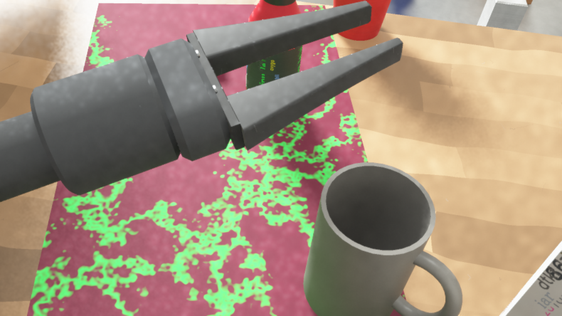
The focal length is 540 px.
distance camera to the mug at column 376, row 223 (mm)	387
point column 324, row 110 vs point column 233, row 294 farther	point column 324, row 110
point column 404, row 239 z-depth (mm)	369
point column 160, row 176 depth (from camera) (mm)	455
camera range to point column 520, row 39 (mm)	636
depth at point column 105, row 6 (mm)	617
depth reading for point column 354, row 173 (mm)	349
